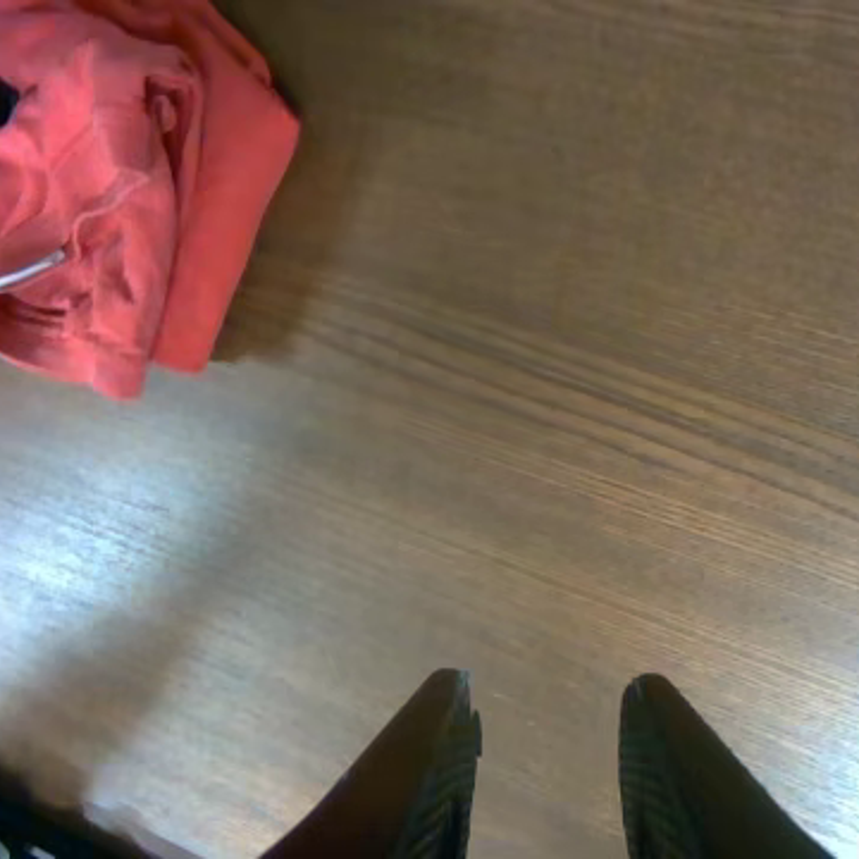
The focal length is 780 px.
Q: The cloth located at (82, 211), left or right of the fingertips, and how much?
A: 19.9 cm to the left
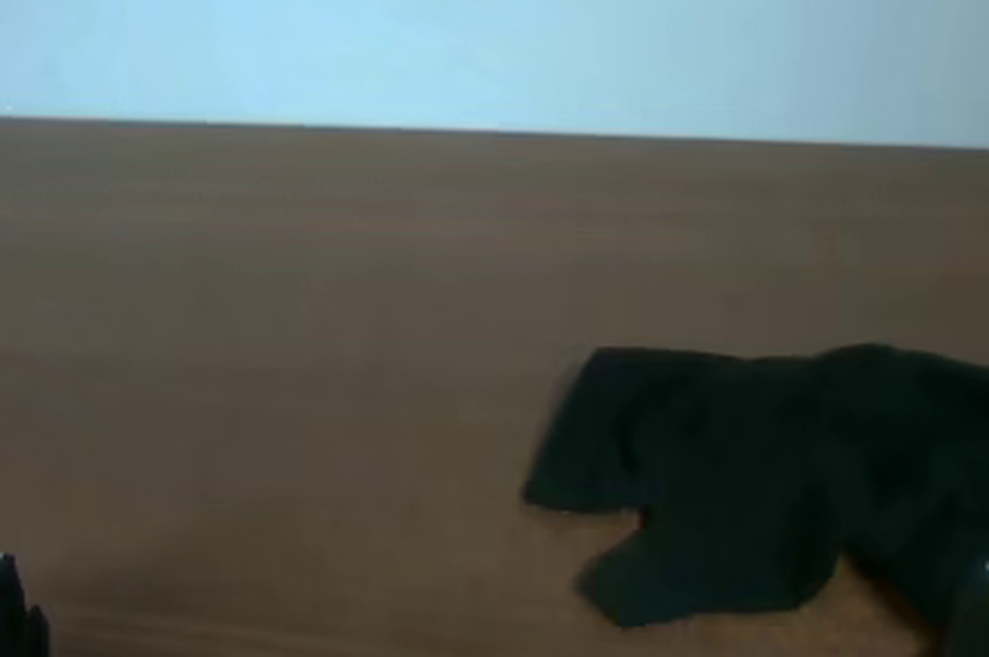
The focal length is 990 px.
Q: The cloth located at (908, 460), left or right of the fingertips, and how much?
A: 13.3 cm to the right
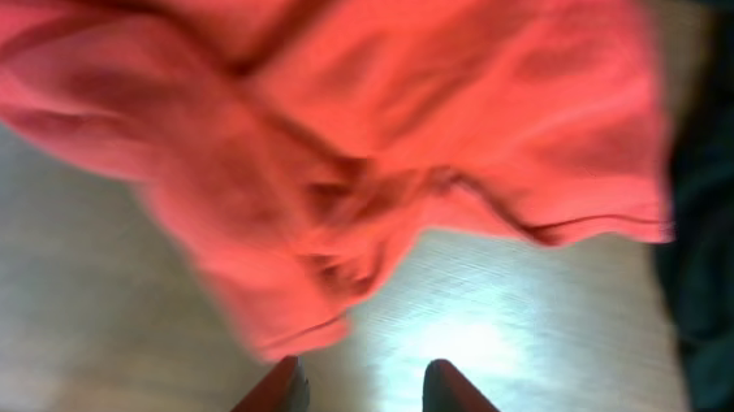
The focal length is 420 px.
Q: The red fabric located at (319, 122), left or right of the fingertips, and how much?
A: 2.4 cm to the left
